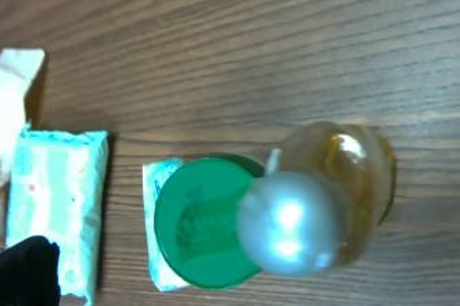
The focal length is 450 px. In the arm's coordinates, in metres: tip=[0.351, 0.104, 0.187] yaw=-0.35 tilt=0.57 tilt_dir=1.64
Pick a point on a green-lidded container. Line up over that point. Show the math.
Green-lidded container: at (207, 186)
Going straight down, the gripper lands at: (323, 232)
Offset right in the image ≈ -0.075 m
Offset up in the image ≈ 0.002 m
Image right, in the arm's axes = (cos(yaw), sin(yaw)) = (cos(-0.35), sin(-0.35)) = (0.939, -0.343)
Image up, in the arm's axes = (-sin(yaw), cos(yaw)) = (0.343, 0.939)
Move = offset right * image right + offset up * image up = -0.075 * (0.939, -0.343) + 0.002 * (0.343, 0.939) = (-0.070, 0.028) m
Target = tip + move = (0.351, 0.104) + (-0.070, 0.028) = (0.281, 0.132) m
Distance to move = sqrt((-0.070)^2 + 0.028^2) = 0.075 m
Already lined up (within 0.02 m)? 0.075 >= 0.02, so no
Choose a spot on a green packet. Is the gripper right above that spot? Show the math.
Green packet: at (58, 165)
Going straight down, the gripper lands at: (323, 232)
Offset right in the image ≈ -0.219 m
Offset up in the image ≈ 0.006 m
Image right, in the arm's axes = (cos(yaw), sin(yaw)) = (cos(-0.35), sin(-0.35)) = (0.939, -0.343)
Image up, in the arm's axes = (-sin(yaw), cos(yaw)) = (0.343, 0.939)
Move = offset right * image right + offset up * image up = -0.219 * (0.939, -0.343) + 0.006 * (0.343, 0.939) = (-0.204, 0.081) m
Target = tip + move = (0.351, 0.104) + (-0.204, 0.081) = (0.147, 0.185) m
Distance to move = sqrt((-0.204)^2 + 0.081^2) = 0.219 m
Lined up (within 0.02 m)? 0.219 >= 0.02, so no
